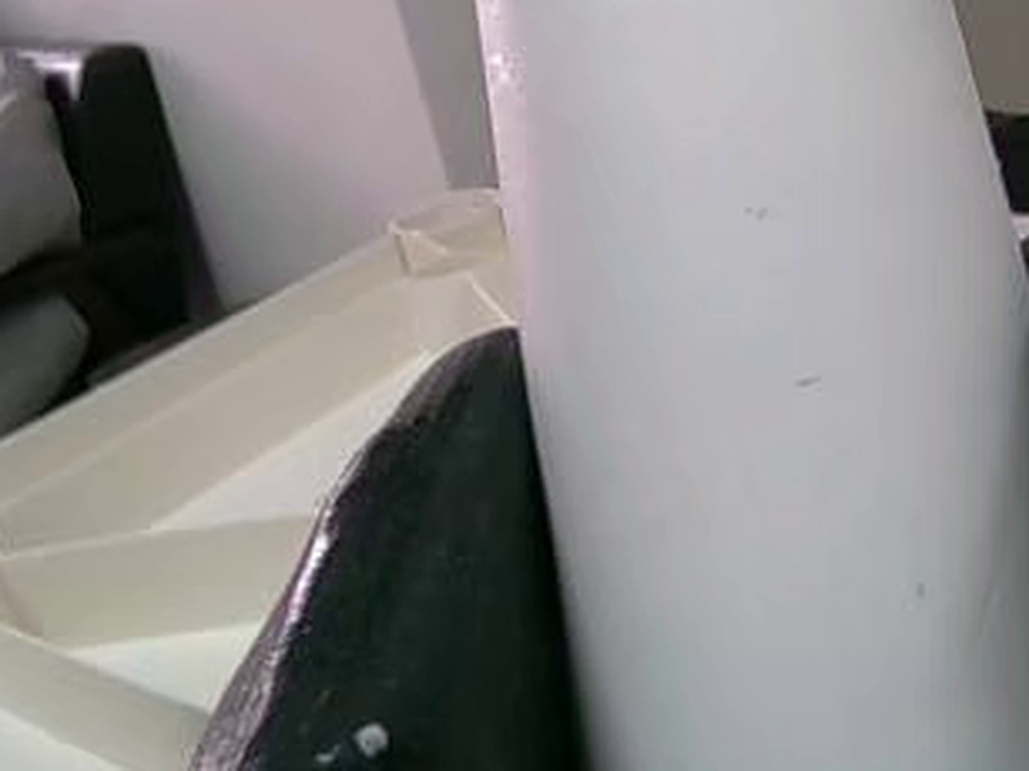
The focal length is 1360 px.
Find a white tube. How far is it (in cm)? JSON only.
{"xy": [869, 762], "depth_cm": 6.8}
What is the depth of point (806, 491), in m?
0.071
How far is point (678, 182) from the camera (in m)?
0.077
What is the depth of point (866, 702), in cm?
6.8
